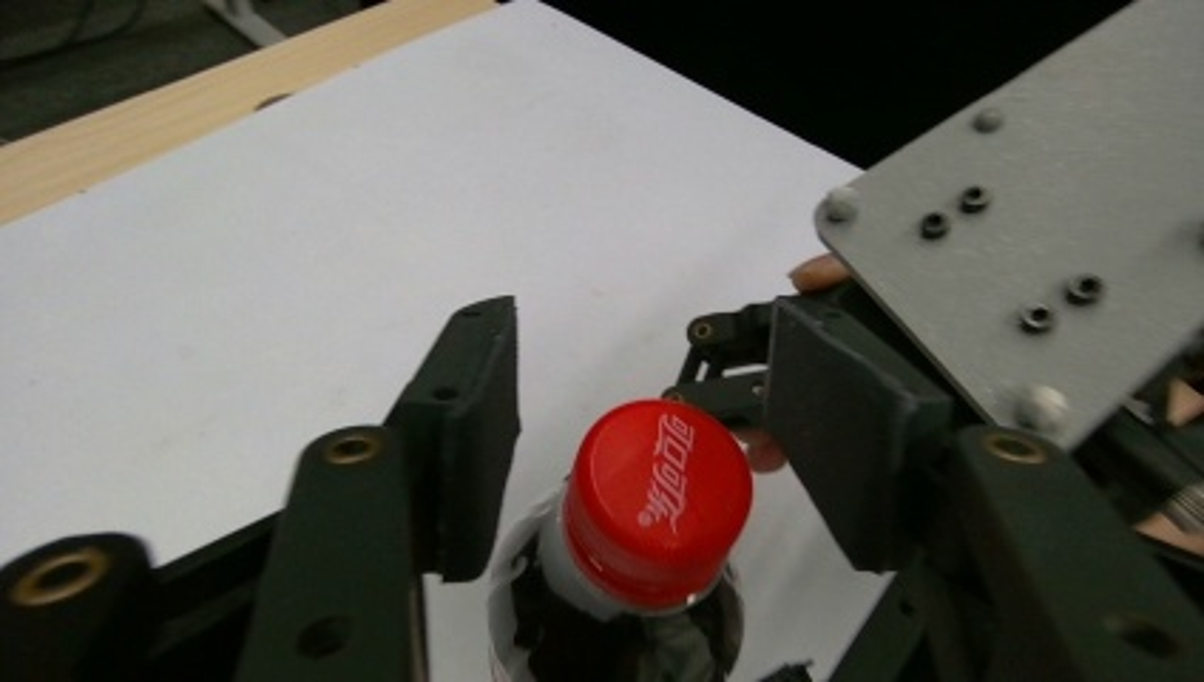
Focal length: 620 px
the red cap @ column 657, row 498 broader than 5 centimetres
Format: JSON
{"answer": false}
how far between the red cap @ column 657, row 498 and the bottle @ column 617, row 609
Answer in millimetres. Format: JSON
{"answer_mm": 27}
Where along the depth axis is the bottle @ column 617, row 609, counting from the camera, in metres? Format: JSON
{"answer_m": 0.114}
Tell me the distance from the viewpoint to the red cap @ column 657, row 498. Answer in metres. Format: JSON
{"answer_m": 0.104}
